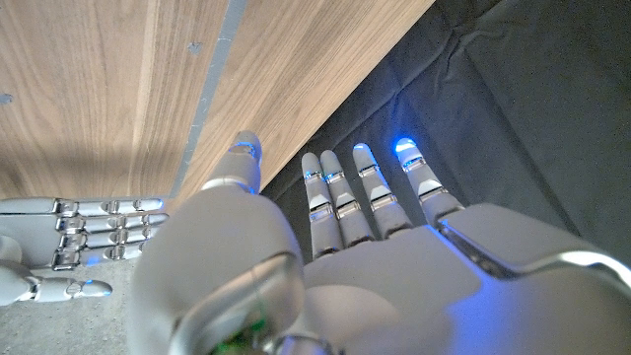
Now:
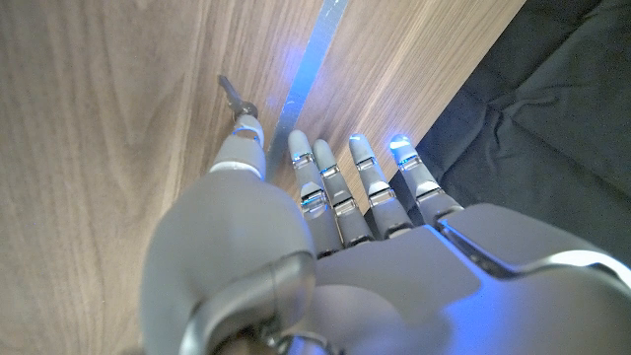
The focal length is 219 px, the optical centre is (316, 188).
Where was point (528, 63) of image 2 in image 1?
out of view
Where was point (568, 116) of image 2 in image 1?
[503, 52]
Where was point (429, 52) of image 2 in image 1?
out of view
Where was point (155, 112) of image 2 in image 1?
out of view
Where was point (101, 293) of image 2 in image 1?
[107, 79]
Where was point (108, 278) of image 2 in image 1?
[113, 68]
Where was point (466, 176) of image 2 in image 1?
[416, 94]
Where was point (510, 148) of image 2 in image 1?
[454, 74]
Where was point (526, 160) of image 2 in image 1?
[461, 87]
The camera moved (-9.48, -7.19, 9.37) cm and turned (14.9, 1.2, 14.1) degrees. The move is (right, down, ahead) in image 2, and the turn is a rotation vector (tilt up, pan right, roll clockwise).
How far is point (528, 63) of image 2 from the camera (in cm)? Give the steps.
Same point in image 1: out of view, so can't triangulate
Depth ≈ 30.4 cm
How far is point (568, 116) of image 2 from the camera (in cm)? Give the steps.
Same point in image 1: (503, 52)
Lens distortion: small, but non-square pixels can throw off triangulation
Depth ≈ 28.0 cm
